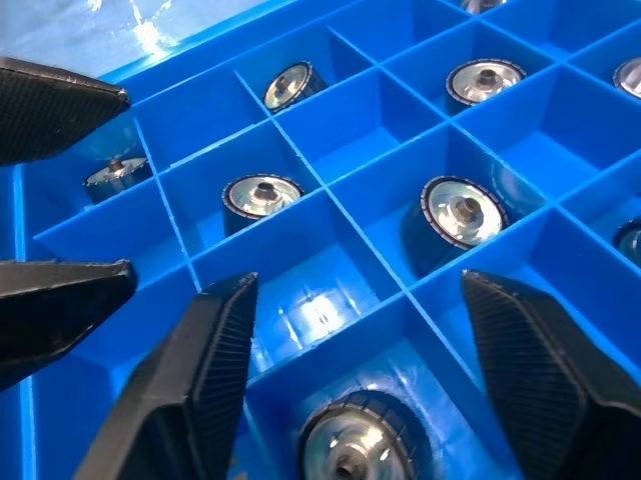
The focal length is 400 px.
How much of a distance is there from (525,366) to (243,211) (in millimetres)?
111

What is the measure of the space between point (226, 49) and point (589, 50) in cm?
15.6

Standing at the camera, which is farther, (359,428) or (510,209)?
(510,209)

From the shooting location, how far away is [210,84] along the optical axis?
0.19 m

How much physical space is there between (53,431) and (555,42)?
26.5cm

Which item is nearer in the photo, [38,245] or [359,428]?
[359,428]

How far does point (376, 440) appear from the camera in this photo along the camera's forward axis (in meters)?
0.10

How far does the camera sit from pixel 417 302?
0.384ft

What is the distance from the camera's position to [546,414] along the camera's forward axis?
0.219 ft

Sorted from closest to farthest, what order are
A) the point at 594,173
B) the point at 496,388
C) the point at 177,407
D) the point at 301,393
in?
the point at 177,407 < the point at 496,388 < the point at 301,393 < the point at 594,173

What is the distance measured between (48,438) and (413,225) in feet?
0.42

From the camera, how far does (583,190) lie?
0.13m

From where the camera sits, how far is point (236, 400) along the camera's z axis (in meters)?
0.08

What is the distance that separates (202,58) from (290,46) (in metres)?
0.04

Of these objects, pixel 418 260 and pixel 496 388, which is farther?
pixel 418 260

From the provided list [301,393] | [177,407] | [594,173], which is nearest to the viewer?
[177,407]

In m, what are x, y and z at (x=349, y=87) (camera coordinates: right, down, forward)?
(0.016, -0.068, 0.177)

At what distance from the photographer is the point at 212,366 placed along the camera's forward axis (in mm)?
69

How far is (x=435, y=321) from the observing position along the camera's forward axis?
5.60 inches

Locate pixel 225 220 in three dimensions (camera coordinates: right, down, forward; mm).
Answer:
(-36, -7, 163)

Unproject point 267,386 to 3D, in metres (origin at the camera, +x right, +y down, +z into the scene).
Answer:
(-0.013, 0.042, 0.113)

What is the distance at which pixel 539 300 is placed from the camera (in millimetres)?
79

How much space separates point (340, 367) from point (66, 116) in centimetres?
10.7
